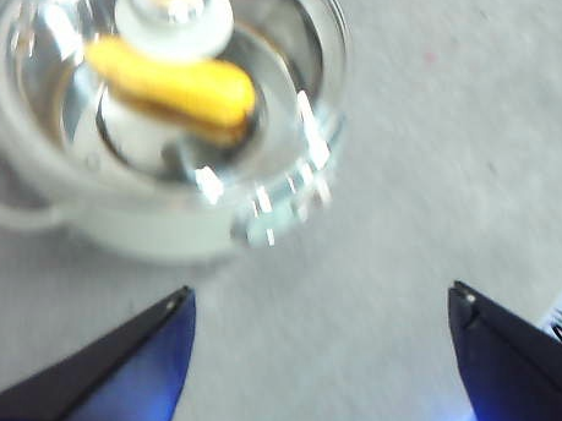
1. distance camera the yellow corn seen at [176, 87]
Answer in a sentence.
The distance from the camera to the yellow corn seen at [176, 87] is 42.8 centimetres.
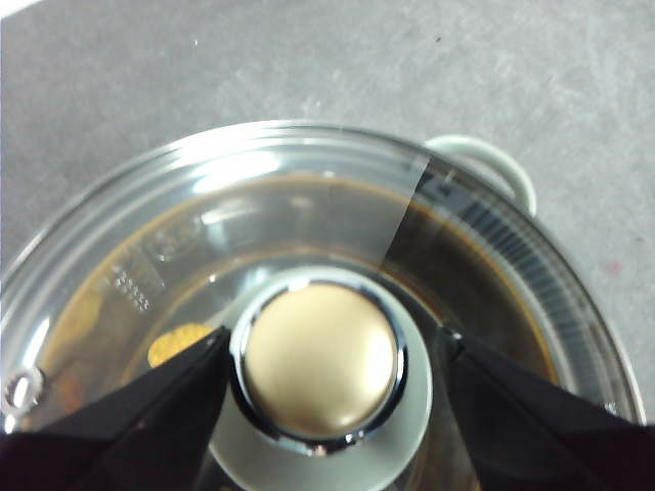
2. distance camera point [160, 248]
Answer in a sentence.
The distance from the camera to point [160, 248] is 21.3 centimetres.
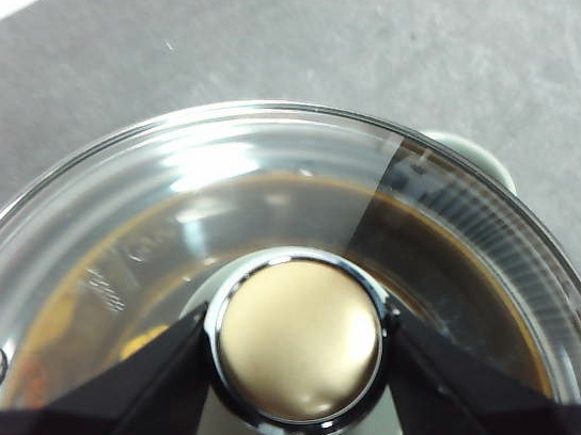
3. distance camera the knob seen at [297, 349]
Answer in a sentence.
The distance from the camera to the knob seen at [297, 349] is 10.9 centimetres.
